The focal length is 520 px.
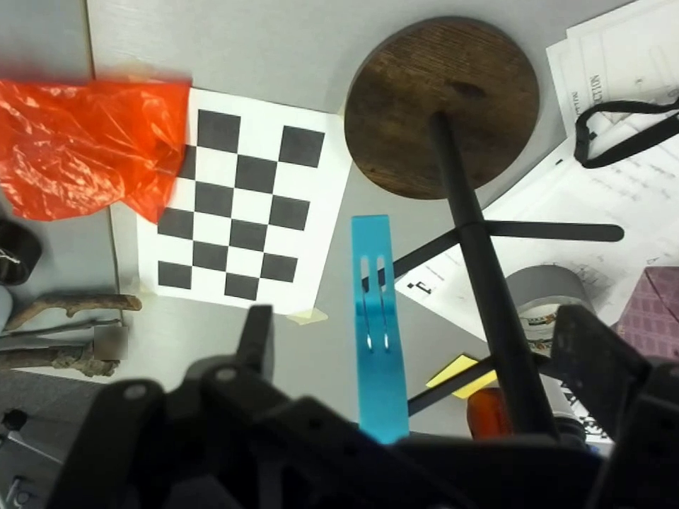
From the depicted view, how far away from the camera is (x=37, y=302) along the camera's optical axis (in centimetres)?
62.3

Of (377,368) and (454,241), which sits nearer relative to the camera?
(377,368)

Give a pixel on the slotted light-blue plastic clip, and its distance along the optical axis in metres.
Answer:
(382, 381), 0.246 metres

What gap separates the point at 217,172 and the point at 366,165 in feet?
0.496

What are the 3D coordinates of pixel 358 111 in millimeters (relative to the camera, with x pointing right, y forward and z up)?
(16, 463, 127)

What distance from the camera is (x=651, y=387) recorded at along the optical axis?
0.112 metres

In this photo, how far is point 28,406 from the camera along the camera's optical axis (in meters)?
2.188

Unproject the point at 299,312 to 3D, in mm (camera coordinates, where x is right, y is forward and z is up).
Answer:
(-51, 651, -73)

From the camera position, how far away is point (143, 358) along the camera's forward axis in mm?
723

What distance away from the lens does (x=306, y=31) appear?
0.430 meters

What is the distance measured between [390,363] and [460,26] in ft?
0.963

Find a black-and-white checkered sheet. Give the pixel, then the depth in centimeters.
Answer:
(248,205), 54.7 centimeters

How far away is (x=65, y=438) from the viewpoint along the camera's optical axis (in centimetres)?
230.2

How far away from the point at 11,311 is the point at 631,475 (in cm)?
73.0

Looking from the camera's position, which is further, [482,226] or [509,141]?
[509,141]

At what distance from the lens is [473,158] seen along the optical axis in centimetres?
48.9

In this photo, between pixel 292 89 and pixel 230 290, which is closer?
pixel 292 89

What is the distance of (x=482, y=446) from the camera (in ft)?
0.317

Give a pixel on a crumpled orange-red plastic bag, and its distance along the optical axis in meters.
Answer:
[76,149], 0.480 meters

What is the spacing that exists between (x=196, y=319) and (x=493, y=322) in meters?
0.474
